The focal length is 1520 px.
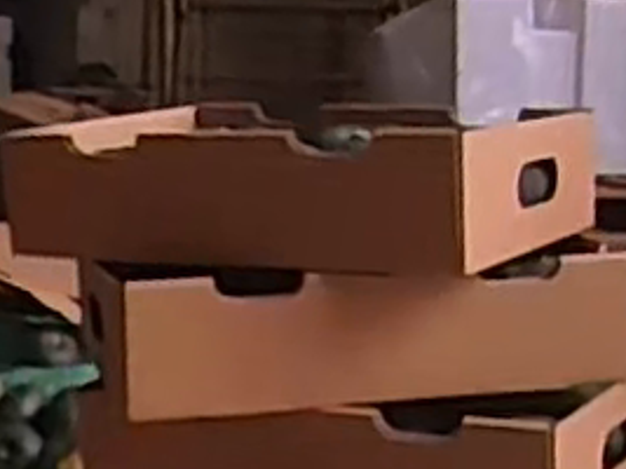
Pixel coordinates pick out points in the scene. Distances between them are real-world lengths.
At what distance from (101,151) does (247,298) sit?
0.163 metres

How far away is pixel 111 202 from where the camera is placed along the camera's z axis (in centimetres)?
99.6

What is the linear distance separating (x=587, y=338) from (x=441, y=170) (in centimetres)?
16.6

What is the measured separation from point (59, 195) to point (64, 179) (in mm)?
12

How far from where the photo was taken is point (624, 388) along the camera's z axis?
3.249 feet

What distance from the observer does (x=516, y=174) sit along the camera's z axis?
3.152 feet

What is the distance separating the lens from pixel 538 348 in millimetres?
953

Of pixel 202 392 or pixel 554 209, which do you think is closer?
pixel 202 392

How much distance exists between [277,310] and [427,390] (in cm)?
10.4

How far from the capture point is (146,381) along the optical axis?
921 millimetres

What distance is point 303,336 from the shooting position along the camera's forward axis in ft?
3.037

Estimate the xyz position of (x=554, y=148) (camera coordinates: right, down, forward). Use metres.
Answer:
(0.161, -0.057, 1.011)

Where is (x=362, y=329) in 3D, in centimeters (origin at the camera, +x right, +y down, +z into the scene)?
(3.0, 5.7, 92.2)

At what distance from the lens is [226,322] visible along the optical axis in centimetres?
91.6

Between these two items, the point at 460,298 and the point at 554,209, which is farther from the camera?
the point at 554,209

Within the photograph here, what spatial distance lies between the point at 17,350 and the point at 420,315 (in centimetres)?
146.3

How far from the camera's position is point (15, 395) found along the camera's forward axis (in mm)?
2087

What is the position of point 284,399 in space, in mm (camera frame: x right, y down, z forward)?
(-17, 101, 931)

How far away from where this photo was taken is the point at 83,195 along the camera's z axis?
1004mm

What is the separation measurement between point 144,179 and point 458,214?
0.216m
